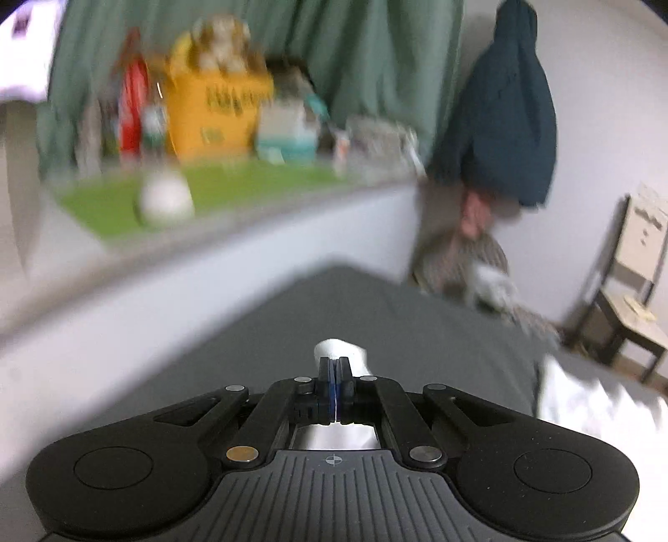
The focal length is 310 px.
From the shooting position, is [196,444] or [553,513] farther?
[196,444]

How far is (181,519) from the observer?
4.2 centimetres

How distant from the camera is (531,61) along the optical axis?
91.3 centimetres

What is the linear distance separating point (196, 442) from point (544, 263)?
1.890 meters

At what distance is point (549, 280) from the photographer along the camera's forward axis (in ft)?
4.900

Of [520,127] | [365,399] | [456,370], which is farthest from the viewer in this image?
[520,127]

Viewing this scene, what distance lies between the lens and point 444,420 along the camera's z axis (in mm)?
80

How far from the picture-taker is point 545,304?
1546mm

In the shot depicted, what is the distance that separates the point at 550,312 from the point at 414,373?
5.589 feet

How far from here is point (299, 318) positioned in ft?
1.267

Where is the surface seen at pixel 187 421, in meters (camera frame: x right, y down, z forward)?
(-0.039, 0.034, 0.077)

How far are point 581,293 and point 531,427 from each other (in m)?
1.928

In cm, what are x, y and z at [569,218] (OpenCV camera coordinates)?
(128.4, -43.5, 131.0)

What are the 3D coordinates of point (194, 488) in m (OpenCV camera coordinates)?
(-0.026, 0.036, 0.050)

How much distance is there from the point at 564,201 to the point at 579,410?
150.0 centimetres

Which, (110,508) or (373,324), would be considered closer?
(110,508)

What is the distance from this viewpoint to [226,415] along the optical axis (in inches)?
3.15

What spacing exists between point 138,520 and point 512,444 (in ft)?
0.266

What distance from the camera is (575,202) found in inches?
49.47

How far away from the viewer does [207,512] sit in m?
0.045

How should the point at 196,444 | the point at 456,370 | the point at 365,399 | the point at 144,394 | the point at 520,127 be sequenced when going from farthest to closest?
the point at 520,127
the point at 456,370
the point at 144,394
the point at 365,399
the point at 196,444

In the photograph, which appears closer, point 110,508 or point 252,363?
point 110,508

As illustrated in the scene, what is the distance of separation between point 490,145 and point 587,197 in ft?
2.313
